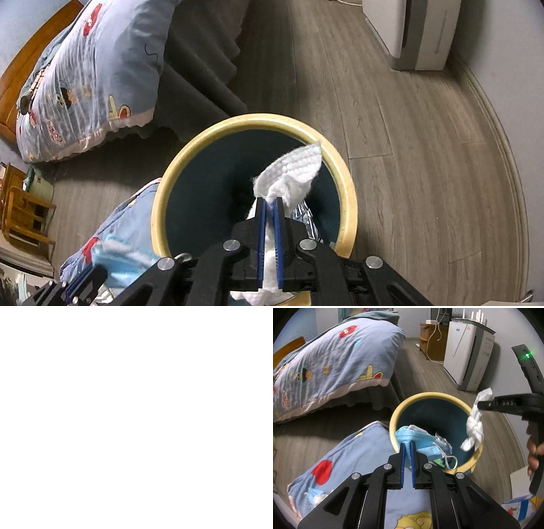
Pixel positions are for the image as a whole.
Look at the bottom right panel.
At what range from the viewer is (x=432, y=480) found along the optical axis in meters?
0.062

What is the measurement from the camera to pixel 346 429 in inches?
21.72

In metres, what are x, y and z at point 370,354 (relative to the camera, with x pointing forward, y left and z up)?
(0.223, 0.100, 0.172)

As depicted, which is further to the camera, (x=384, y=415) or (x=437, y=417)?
(x=384, y=415)

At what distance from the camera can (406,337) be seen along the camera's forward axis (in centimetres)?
213.9

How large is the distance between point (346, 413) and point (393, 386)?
40.8cm

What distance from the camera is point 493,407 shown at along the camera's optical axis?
13.1cm

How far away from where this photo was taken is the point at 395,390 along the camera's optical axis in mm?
466

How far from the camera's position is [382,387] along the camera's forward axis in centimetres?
40.7

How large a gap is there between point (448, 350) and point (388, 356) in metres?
0.826

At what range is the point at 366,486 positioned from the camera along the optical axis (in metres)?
0.060

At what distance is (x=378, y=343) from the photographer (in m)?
0.218

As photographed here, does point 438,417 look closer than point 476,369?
Yes

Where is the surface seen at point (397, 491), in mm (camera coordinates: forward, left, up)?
(188, 23, -153)

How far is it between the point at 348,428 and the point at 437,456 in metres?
0.578

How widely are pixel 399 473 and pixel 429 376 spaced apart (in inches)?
37.88

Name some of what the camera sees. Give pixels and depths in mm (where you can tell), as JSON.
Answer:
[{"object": "white appliance", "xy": [468, 359], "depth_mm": 558}, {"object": "light blue face mask", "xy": [417, 439]}, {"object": "bed", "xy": [329, 364], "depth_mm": 269}, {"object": "round bin", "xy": [392, 417], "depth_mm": 271}]

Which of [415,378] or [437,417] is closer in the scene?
[437,417]
